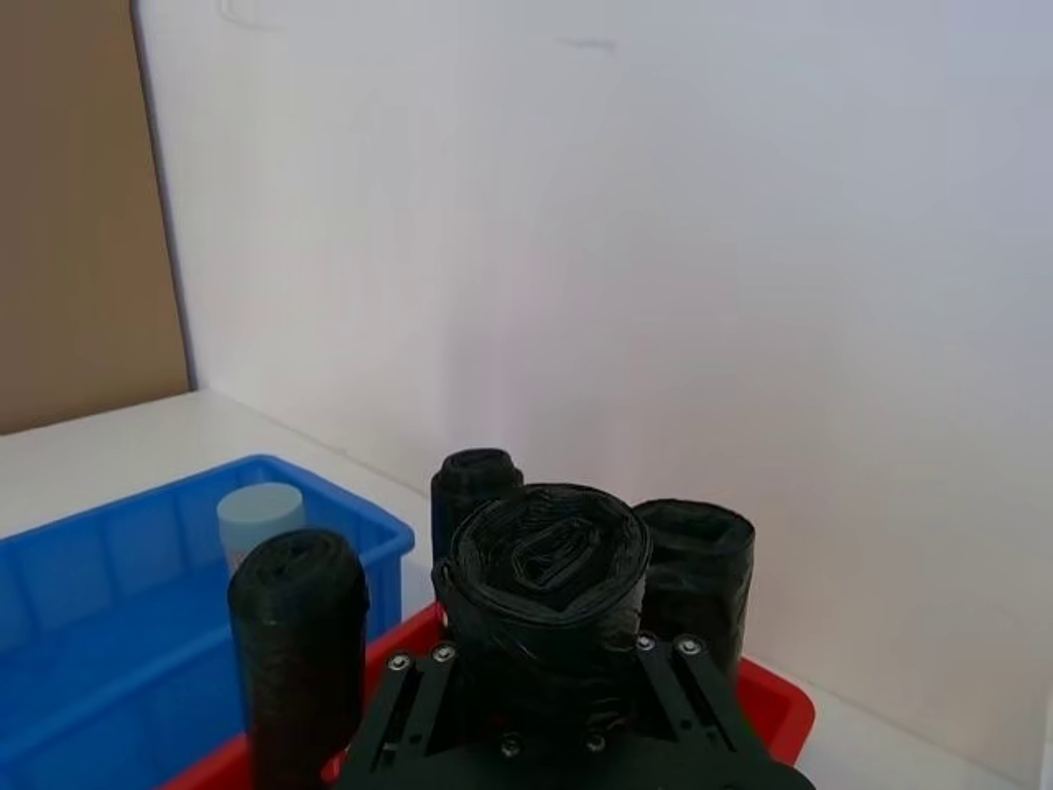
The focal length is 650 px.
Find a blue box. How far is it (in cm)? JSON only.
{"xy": [99, 576], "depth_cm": 40.9}
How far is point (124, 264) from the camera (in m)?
0.726
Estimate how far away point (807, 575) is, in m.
0.371
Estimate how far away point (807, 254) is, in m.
0.327
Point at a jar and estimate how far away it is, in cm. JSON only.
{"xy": [260, 517], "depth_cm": 38.0}
